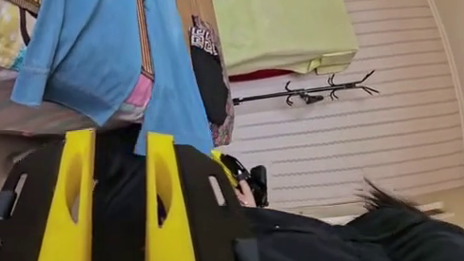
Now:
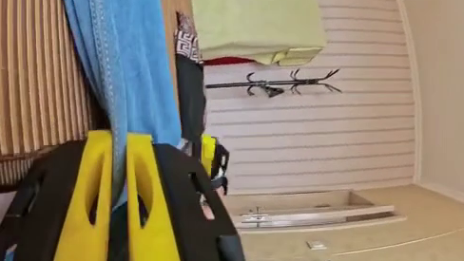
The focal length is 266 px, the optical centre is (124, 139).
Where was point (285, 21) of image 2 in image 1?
[314, 28]
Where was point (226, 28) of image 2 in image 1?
[258, 41]
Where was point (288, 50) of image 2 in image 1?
[322, 57]
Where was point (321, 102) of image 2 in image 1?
[362, 106]
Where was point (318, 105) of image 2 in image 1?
[359, 111]
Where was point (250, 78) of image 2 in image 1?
[288, 87]
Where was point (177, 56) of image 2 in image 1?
[192, 51]
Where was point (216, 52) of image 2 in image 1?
[251, 65]
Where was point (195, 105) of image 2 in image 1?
[212, 88]
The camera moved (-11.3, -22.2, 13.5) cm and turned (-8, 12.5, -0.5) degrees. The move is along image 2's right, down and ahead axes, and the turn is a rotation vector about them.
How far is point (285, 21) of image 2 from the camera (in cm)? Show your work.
Match in image 1: (314, 28)
Lens distortion: too large to triangulate
Depth: about 178.7 cm
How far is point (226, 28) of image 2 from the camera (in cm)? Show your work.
Match in image 1: (258, 41)
Lens distortion: too large to triangulate
Depth: about 188.0 cm
